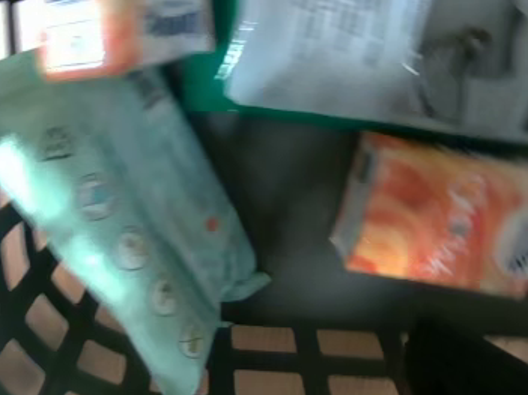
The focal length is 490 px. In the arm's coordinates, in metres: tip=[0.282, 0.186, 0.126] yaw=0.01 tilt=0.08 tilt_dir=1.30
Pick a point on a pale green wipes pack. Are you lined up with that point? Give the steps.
Pale green wipes pack: at (86, 144)
Going straight down, the gripper lands at: (187, 176)
Offset right in the picture ~ -0.029 m
Offset up in the picture ~ 0.020 m
Picture right, in the arm's axes = (cos(yaw), sin(yaw)) = (cos(0.01), sin(0.01)) = (1.000, 0.010)
Picture up, in the arm's axes = (-sin(yaw), cos(yaw)) = (-0.010, 1.000)
Move = offset right * picture right + offset up * picture up = -0.029 * (1.000, 0.010) + 0.020 * (-0.010, 1.000) = (-0.029, 0.020) m
Goal = tip + move = (0.282, 0.186) + (-0.029, 0.020) = (0.253, 0.206) m
Distance to move = sqrt((-0.029)**2 + 0.020**2) = 0.035 m
Lined up (within 0.02 m)? 0.035 >= 0.02, so no
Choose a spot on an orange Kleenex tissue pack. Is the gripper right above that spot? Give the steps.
Orange Kleenex tissue pack: at (453, 217)
Going straight down, the gripper lands at: (187, 176)
Offset right in the picture ~ 0.096 m
Offset up in the picture ~ -0.014 m
Picture right, in the arm's axes = (cos(yaw), sin(yaw)) = (cos(0.01), sin(0.01)) = (1.000, 0.010)
Picture up, in the arm's axes = (-sin(yaw), cos(yaw)) = (-0.010, 1.000)
Move = offset right * picture right + offset up * picture up = 0.096 * (1.000, 0.010) + (-0.014) * (-0.010, 1.000) = (0.096, -0.013) m
Goal = tip + move = (0.282, 0.186) + (0.096, -0.013) = (0.378, 0.173) m
Distance to move = sqrt(0.096**2 + (-0.013)**2) = 0.097 m
Lined up (within 0.02 m)? 0.097 >= 0.02, so no
